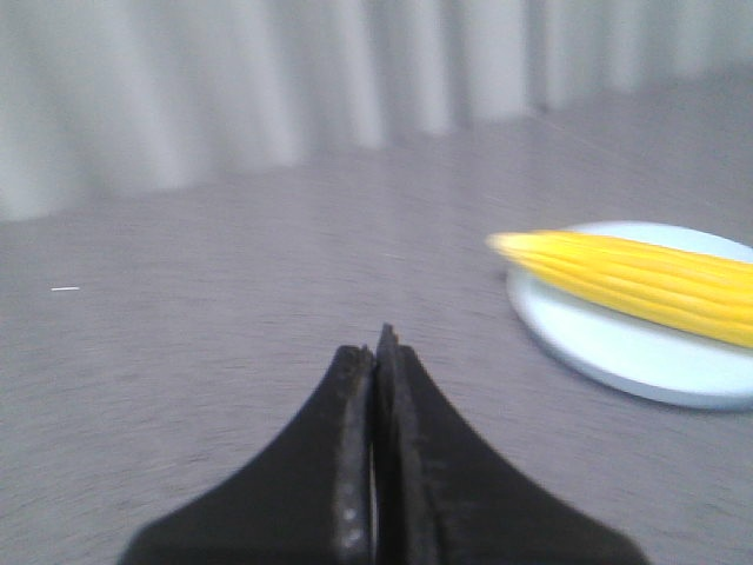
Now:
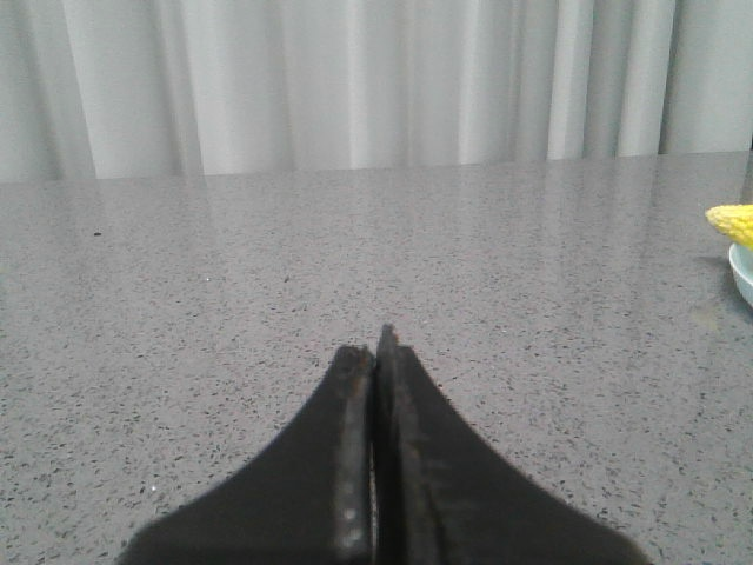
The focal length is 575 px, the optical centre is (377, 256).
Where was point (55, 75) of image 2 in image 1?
out of view
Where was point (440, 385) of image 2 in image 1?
hidden
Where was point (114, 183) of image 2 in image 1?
out of view
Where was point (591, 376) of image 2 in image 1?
hidden
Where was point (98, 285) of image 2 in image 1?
out of view
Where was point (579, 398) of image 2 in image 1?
hidden
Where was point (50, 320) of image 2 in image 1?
out of view
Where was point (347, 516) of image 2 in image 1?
on the gripper
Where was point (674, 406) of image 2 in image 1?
hidden
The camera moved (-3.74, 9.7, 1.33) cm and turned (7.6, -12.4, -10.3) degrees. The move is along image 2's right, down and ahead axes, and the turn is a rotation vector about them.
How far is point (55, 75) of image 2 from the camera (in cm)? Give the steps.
Match in image 1: out of view, so can't triangulate
Depth by eye ≈ 67.0 cm
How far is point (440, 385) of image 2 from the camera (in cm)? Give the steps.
Match in image 1: hidden, so can't triangulate
Depth by eye ≈ 27.6 cm
